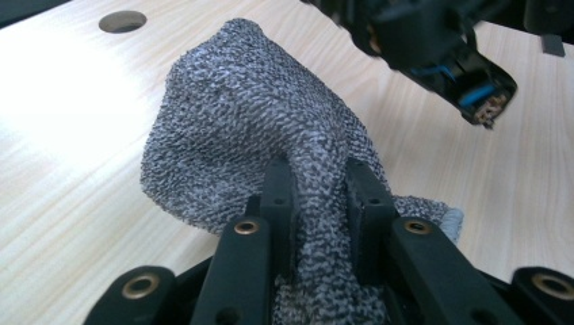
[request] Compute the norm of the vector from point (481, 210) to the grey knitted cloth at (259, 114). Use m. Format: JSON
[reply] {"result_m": 0.19}
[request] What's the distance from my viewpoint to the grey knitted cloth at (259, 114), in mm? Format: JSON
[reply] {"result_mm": 93}
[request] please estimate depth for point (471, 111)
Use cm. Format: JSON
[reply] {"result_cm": 15}
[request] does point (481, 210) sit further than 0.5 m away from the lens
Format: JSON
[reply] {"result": false}
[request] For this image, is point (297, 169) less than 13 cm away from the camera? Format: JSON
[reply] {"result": true}
